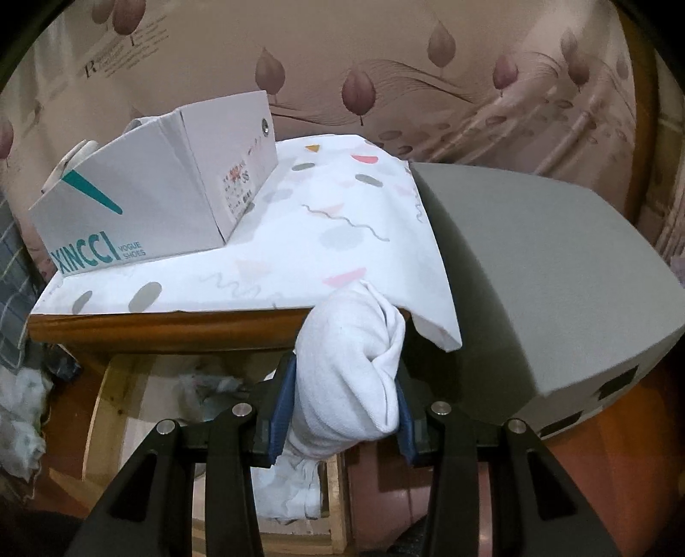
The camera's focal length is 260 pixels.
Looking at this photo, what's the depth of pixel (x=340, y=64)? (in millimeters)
318 millimeters.
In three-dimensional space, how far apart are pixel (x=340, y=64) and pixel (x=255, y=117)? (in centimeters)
22 centimeters.
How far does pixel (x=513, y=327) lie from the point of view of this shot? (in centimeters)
16 centimeters.
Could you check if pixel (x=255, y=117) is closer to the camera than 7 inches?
Nope.
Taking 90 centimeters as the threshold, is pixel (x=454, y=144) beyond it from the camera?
Nope.
